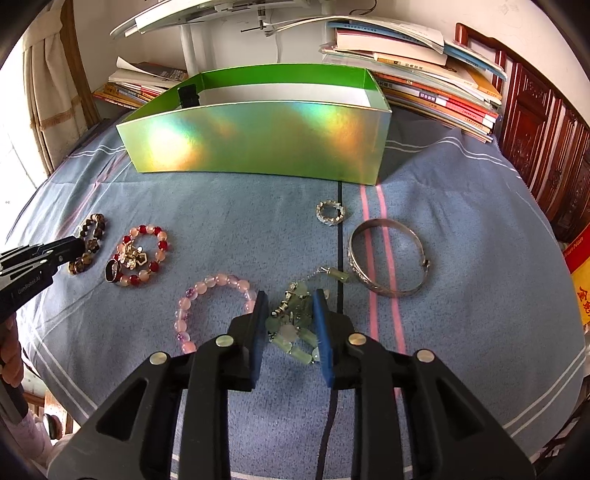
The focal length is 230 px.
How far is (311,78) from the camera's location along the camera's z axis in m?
0.28

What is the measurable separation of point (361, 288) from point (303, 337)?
1.85 inches

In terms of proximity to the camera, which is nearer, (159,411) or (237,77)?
(159,411)

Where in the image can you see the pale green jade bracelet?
(295, 325)

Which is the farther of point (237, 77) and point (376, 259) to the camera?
point (237, 77)

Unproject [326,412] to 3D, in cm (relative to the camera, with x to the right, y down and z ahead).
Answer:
(1.7, 8.7, 8.9)

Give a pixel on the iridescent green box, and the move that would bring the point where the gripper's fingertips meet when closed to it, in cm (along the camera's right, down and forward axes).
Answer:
(258, 140), offset (-2.8, -11.8, 4.5)

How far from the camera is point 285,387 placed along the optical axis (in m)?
0.10

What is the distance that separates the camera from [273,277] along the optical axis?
142 millimetres

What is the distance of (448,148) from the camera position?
0.21 m

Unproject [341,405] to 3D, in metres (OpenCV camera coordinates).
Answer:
(0.025, 0.084, 0.091)

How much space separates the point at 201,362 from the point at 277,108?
0.16 meters

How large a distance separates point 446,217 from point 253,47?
591 millimetres

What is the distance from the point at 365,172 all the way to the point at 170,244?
171 mm

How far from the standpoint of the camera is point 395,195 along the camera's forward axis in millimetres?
176

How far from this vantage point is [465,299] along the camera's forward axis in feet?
0.39

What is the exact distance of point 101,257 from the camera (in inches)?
6.11

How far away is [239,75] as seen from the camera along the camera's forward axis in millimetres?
290

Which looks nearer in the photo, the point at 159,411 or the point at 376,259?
the point at 159,411
